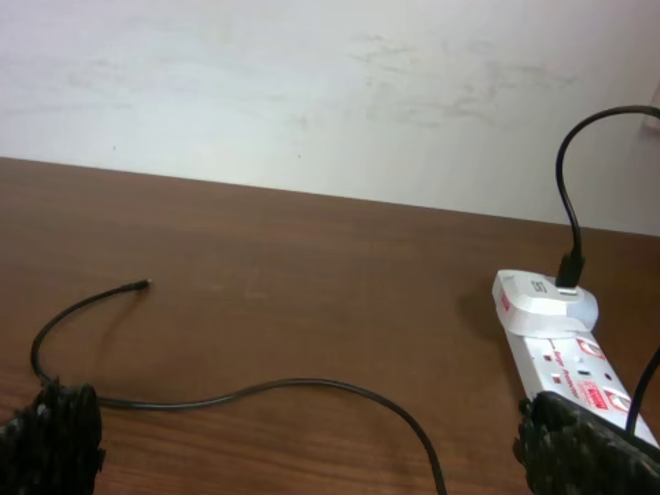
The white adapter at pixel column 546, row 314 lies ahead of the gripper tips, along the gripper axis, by 0.21 m.
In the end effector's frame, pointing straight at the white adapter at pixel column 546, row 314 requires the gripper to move down.
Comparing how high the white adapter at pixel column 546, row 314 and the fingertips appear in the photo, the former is higher.
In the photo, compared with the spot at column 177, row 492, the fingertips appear higher.
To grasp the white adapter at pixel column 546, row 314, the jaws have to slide right.
